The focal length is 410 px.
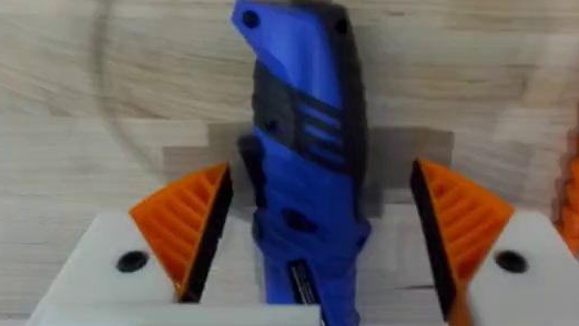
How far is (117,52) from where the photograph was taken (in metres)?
0.187

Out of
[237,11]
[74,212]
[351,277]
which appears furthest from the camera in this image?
[74,212]

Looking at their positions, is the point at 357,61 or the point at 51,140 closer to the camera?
the point at 357,61

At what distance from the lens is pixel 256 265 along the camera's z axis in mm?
238

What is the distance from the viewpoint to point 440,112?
196 mm

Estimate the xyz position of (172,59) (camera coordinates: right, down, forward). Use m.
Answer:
(-0.053, -0.047, 0.187)

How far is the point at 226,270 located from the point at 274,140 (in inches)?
4.22

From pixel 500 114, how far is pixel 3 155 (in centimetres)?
24.8

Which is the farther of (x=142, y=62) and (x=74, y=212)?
(x=74, y=212)

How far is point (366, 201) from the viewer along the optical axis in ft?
0.716

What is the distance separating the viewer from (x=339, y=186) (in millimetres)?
172

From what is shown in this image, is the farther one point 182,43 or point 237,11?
point 182,43

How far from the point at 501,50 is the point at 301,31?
10.0cm

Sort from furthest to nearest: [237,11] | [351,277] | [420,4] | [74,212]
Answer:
[74,212] → [351,277] → [420,4] → [237,11]

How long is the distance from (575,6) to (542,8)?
1.4 centimetres

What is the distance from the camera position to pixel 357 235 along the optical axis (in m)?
0.188

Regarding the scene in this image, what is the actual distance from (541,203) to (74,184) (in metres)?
0.251

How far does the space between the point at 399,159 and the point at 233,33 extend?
102mm

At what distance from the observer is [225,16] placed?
17.9 cm

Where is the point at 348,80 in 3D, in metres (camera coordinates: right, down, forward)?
(0.023, -0.032, 0.156)

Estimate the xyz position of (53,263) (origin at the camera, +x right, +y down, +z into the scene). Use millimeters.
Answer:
(-135, 58, 240)

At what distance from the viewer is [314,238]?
18.0 cm

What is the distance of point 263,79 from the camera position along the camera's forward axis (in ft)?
0.526
